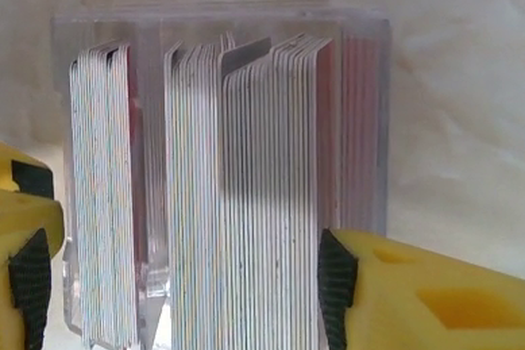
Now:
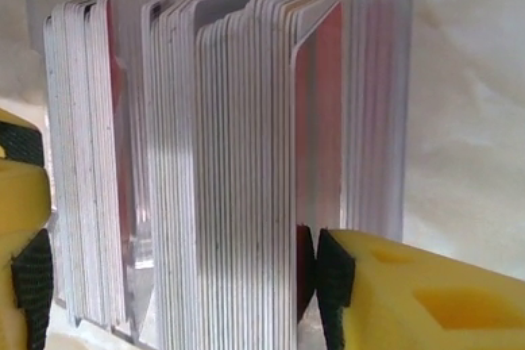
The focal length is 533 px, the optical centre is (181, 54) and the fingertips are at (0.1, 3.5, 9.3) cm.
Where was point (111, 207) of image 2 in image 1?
[126, 234]
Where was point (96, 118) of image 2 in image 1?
[115, 153]
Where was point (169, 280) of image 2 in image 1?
[184, 297]
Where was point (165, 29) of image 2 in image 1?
[184, 74]
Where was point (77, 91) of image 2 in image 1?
[98, 129]
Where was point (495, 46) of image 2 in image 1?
[462, 90]
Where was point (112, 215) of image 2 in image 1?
[127, 241]
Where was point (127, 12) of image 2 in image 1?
[142, 58]
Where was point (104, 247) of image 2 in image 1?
[119, 272]
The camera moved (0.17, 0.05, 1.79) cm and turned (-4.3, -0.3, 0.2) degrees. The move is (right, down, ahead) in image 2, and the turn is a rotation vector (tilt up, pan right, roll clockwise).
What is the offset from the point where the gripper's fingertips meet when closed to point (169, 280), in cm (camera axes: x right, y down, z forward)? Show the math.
Match in image 1: (184, 297)
Lens distortion: small
Corrected for the turn = (184, 297) rotated by (4.3, 0.3, -0.2) degrees = (187, 250)
Parallax in y = 250 − 280 = -30 px
Pixels from centre = 250 − 54 = 196 px
Depth = (focal length × move down − pixels from centre × move ahead) / parallax = (533 × 0.05 − 196 × 1.79) / (-30) = (26.65 − 350.84) / (-30) = -324.19 / (-30) = 10.8 cm
Right of the camera = (x − centre x) × depth / focal length = (169 − 181) × 10.8 / 533 = -0.2 cm
Down from the camera = (y − centre y) × depth / focal length = (280 − 54) × 10.8 / 533 = 4.6 cm
Offset = (right, down, depth) − fingertips = (-0.2, 4.6, 10.8) − (0.1, 3.5, 9.3) = (-0.3, 1.1, 1.5) cm
Is that point where the fingertips would close? maybe
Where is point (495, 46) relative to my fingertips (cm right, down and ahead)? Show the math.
Match in image 1: (462, 90)
Lens distortion: small
Corrected for the turn = (462, 90) rotated by (4.3, 0.3, -0.2) degrees = (465, 49)
Parallax in x = 465 − 495 = -30 px
Pixels from centre = 465 − 181 = 284 px
Depth = (focal length × move right − pixels from centre × move ahead) / parallax = (533 × 0.17 − 284 × 1.79) / (-30) = (90.61 − 508.36) / (-30) = -417.75 / (-30) = 13.9 cm
Right of the camera = (x − centre x) × depth / focal length = (495 − 181) × 13.9 / 533 = 8.2 cm
Down from the camera = (y − centre y) × depth / focal length = (46 − 54) × 13.9 / 533 = -0.2 cm
Offset = (right, down, depth) − fingertips = (8.2, -0.2, 13.9) − (0.1, 3.5, 9.3) = (8.1, -3.7, 4.6) cm
Is that point where the fingertips would close? no
